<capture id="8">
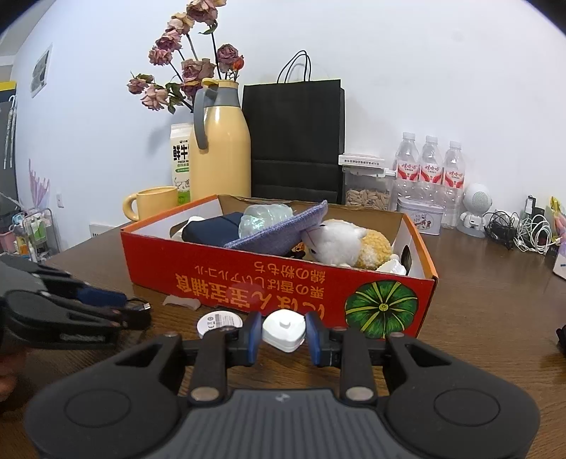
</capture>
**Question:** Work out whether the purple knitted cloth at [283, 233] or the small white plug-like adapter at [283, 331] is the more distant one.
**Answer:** The purple knitted cloth.

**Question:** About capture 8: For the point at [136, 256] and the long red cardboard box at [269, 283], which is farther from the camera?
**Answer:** The point at [136, 256].

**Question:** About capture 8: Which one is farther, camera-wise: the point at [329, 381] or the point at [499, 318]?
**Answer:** The point at [499, 318].

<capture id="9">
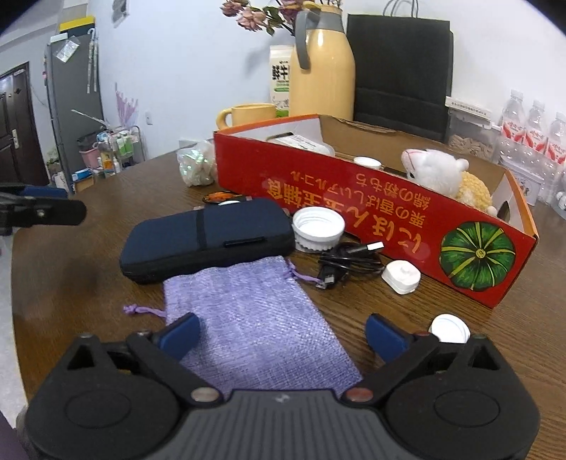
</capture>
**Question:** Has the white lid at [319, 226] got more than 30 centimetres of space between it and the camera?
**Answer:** No.

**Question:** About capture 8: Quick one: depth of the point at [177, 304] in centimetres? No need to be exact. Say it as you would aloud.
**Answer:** Twenty-six centimetres.

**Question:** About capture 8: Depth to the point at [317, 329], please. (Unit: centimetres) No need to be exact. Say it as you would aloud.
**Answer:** Eleven centimetres.

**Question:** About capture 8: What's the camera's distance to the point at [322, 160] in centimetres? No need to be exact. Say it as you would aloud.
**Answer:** Fifty-six centimetres.

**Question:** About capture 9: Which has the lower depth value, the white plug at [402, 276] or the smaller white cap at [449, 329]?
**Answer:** The smaller white cap.

